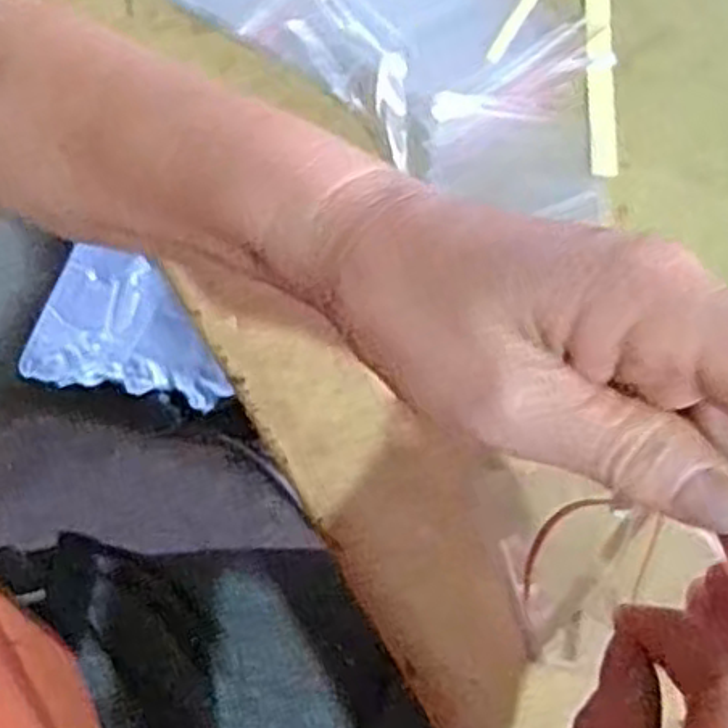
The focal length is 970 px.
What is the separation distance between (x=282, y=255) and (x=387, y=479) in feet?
0.465

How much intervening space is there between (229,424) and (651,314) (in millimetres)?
960

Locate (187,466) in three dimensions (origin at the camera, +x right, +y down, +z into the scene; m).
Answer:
(-0.210, 0.122, 1.130)

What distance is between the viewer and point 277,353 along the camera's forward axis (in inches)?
15.17

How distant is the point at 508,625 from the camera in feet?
1.143

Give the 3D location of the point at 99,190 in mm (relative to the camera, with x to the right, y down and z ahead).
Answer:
(-80, -52, 291)

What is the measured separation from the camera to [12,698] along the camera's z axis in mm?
317

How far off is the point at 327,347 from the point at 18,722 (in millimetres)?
177

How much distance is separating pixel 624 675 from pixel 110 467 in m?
0.972

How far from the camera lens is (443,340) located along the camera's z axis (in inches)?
8.60

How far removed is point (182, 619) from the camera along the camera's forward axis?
0.501 metres

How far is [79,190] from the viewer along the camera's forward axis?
29.8cm

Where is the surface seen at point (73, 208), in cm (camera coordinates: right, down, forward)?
(-9.3, -4.9, 30.7)

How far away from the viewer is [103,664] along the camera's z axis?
44.9 centimetres

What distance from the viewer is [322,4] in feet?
1.429

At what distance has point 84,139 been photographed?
0.928 feet

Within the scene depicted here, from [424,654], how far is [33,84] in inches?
9.03
